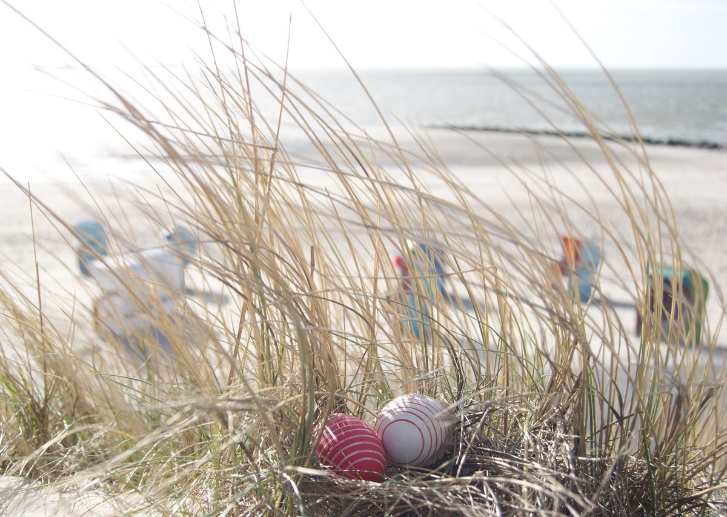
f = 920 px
Checking: how far is the red striped egg at column 351, row 448 from my camera right now? about 61.7 cm
Camera-wise, the spot at pixel column 71, row 403 or the spot at pixel column 544, row 426, which is closer? the spot at pixel column 544, row 426
Checking: how far is the spot at pixel column 569, row 424 from my camera right now? about 63.5 cm
What distance separates the spot at pixel column 489, row 373 from the camera? about 67.2 cm
Now find how far the spot at pixel column 544, row 426 is from the red striped egg at column 351, row 448. about 13.9 cm
The spot at pixel column 569, row 424 and the spot at pixel column 489, row 373: distance? about 6.9 cm
